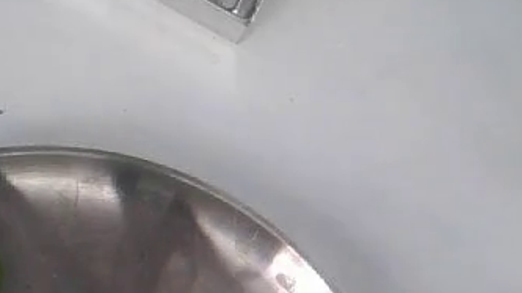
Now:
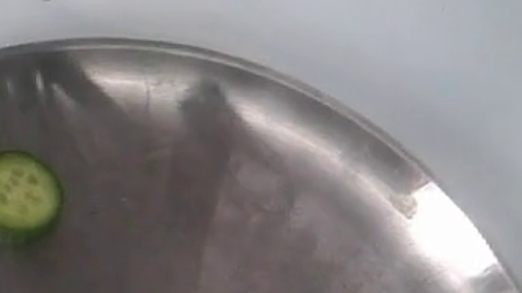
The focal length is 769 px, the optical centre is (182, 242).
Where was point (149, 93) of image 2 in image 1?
[79, 189]
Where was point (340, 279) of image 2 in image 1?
out of view
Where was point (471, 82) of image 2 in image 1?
[350, 182]
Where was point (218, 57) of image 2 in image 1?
[136, 161]
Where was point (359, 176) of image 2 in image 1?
[248, 257]
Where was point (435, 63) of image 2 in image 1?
[320, 166]
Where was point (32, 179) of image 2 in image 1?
out of view
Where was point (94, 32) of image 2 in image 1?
[36, 139]
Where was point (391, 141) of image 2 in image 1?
[276, 232]
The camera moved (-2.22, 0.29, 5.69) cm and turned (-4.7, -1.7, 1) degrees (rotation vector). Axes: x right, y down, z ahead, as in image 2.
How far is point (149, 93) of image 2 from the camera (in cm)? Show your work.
In image 1: (79, 189)
Lens distortion: small
With the camera's turn undone = (79, 189) rotated by (4.7, 1.7, -1) degrees = (100, 127)
Shift in x = 100 − 149 = -49 px
Pixels from centre = 100 − 182 = -82 px
Depth = (focal length × move right − pixels from centre × move ahead) / shift = (769 × (-2.22) − (-82) × 5.69) / (-49) = (-1707.18 − (-466.58)) / (-49) = -1240.6 / (-49) = 25.3 cm
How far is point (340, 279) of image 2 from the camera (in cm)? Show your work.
In image 1: out of view, so can't triangulate
Depth by eye ≈ 25.6 cm
